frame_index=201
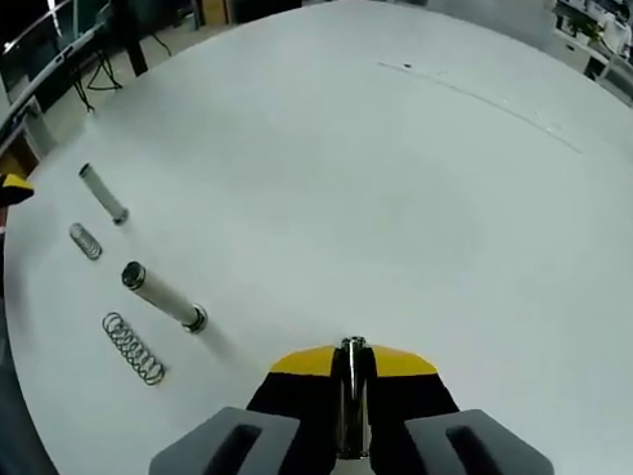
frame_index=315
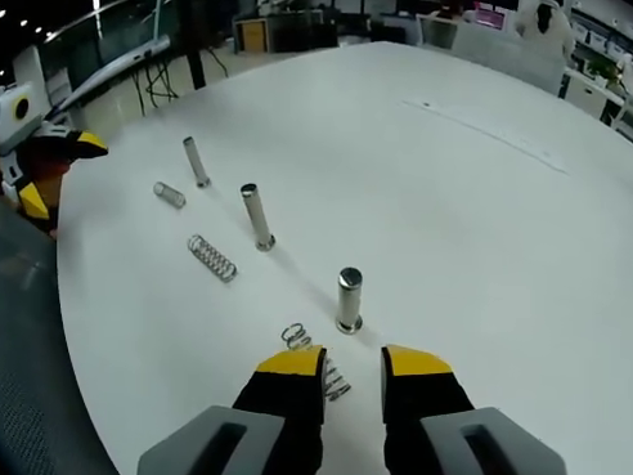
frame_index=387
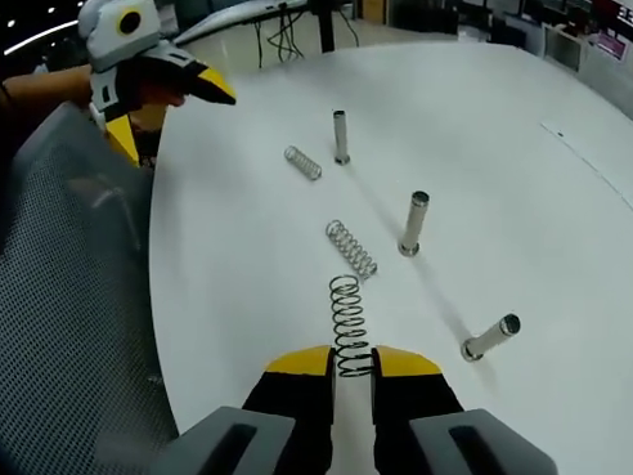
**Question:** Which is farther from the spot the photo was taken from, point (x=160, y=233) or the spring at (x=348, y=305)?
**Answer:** point (x=160, y=233)

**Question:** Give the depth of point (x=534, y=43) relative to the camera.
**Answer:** 207.7 centimetres

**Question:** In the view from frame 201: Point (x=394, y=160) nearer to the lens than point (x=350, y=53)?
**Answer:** yes

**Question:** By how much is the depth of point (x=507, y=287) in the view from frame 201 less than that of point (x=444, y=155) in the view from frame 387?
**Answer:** 14.8 centimetres

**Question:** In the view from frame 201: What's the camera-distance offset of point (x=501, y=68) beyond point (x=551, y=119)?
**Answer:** 9.0 centimetres

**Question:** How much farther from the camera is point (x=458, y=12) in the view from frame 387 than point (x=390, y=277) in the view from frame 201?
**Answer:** 261.1 centimetres

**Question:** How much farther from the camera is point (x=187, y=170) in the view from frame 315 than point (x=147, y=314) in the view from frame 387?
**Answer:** 7.7 centimetres

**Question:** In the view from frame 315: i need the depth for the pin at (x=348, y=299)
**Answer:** 13.7 centimetres

